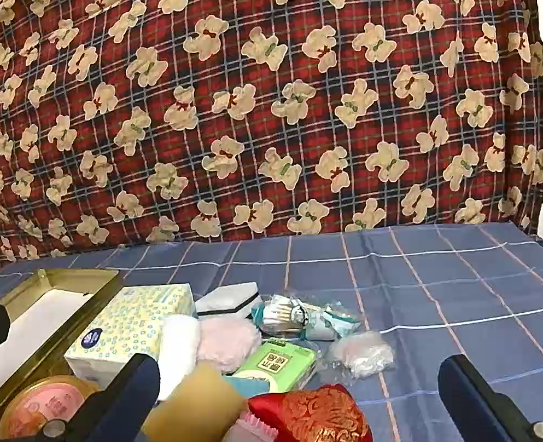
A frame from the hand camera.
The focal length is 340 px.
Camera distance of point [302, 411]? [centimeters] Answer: 19.3 centimeters
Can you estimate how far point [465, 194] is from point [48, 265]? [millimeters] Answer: 864 millimeters
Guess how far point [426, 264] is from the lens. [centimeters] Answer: 44.9 centimeters
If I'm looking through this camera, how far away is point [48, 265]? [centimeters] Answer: 61.1 centimeters
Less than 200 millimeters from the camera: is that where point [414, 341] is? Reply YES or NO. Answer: NO
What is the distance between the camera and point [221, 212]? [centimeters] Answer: 60.9 centimeters
